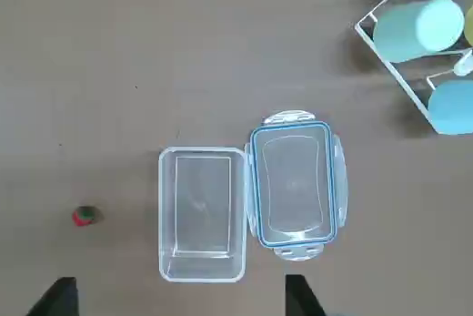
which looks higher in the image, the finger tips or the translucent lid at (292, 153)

The translucent lid at (292, 153).

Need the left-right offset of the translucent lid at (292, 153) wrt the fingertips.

Right by 15.1 centimeters.

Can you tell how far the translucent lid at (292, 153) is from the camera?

Approximately 57.4 centimeters.

